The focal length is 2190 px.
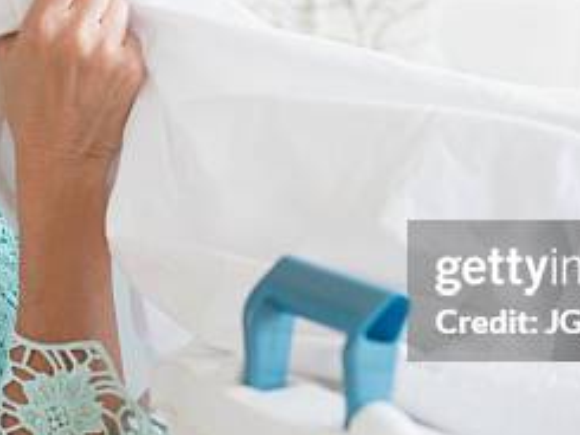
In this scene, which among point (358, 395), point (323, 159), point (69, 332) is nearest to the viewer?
point (358, 395)

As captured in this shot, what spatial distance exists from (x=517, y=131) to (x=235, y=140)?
0.17 m

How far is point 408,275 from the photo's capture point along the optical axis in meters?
1.08

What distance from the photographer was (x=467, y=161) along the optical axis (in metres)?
1.09

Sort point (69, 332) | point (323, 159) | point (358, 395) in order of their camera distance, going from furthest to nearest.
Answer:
point (69, 332)
point (323, 159)
point (358, 395)

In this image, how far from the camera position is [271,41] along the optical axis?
1.23 metres

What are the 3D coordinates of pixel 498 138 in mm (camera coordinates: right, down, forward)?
(103, -39, 1087)

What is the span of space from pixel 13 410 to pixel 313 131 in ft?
1.04

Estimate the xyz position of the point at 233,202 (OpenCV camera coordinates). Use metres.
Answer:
(-0.03, -0.01, 1.16)

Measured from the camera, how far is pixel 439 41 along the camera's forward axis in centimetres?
292

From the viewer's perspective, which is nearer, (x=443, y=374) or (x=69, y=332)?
(x=443, y=374)

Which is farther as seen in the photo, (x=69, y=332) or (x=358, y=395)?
(x=69, y=332)

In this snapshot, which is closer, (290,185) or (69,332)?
(290,185)

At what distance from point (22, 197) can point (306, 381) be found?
37cm

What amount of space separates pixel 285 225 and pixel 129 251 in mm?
102

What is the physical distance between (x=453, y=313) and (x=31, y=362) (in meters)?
0.38

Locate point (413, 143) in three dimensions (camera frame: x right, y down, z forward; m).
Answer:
(0.06, -0.04, 1.11)

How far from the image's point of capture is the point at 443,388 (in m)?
1.02

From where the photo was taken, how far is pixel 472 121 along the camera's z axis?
3.58 ft

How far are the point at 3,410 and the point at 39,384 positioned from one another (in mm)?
27

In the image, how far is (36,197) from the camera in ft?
4.49

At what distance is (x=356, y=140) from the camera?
1.13 m

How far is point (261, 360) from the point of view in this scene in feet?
3.30
